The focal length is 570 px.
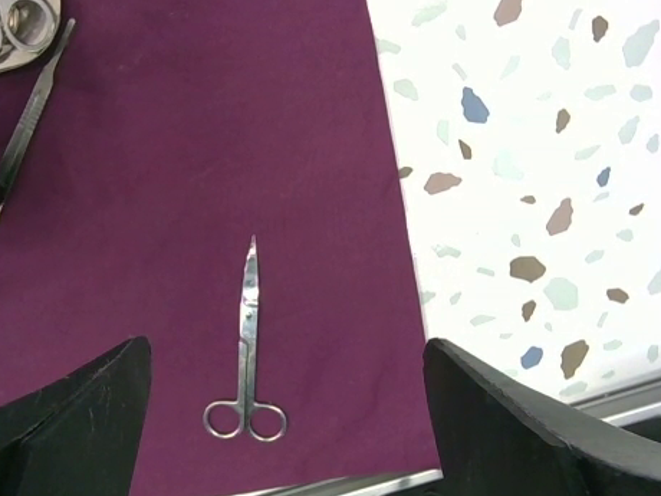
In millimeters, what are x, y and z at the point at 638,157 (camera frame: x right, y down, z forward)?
(172, -50, 330)

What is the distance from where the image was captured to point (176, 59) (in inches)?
12.14

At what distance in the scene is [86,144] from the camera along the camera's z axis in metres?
0.316

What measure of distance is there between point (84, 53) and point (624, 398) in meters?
0.384

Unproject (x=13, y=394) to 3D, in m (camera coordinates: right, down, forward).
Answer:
(-0.207, 0.095, 0.349)

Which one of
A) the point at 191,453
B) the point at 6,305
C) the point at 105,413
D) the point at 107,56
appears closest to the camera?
the point at 105,413

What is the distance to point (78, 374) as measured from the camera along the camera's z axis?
11.0 cm

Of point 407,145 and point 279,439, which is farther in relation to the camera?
point 279,439

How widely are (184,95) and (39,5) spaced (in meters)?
0.088

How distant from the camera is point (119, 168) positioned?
0.320 meters

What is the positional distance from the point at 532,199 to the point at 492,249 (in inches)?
1.41

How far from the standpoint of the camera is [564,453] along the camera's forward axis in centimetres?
7.6

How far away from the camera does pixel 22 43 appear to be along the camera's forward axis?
11.89 inches

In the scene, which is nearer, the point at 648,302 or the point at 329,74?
the point at 329,74

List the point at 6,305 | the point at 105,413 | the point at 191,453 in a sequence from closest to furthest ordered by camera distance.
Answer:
the point at 105,413
the point at 6,305
the point at 191,453

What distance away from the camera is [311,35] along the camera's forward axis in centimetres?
30.8

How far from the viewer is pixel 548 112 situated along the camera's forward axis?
1.060ft

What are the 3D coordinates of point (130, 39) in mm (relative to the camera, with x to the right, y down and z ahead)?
(-109, -112, 305)

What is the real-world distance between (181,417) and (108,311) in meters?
0.084

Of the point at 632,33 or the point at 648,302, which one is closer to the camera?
the point at 632,33

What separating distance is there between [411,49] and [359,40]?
1.11 inches

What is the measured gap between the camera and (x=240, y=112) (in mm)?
316
